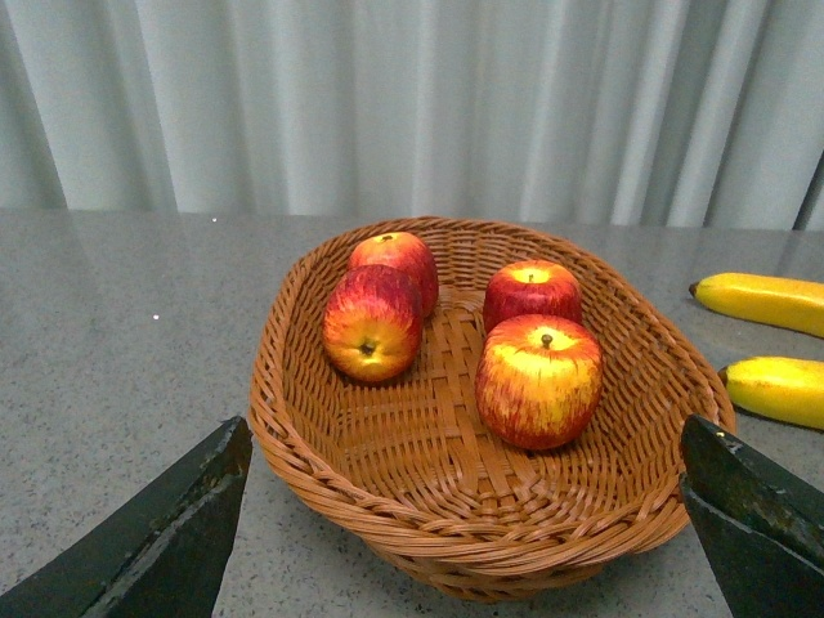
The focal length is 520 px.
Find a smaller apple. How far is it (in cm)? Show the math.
Location: (399, 250)
Opposite edges: (365, 239), (438, 287)
Apparent size = √((438 - 365)² + (287 - 239)²) = 87 px
Real size ≈ 6.6 cm
Distance from the camera = focal length · real size / apparent size = 520 · 6.6 / 87 = 39.4 cm
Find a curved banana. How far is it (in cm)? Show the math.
Location: (779, 301)
Opposite edges: (754, 321), (764, 276)
Apparent size = √((764 - 754)² + (321 - 276)²) = 46 px
Real size ≈ 4.0 cm
Distance from the camera = focal length · real size / apparent size = 520 · 4.0 / 46 = 45.2 cm
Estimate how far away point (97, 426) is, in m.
0.31
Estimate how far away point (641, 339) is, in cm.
31.4
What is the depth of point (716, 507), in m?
0.09
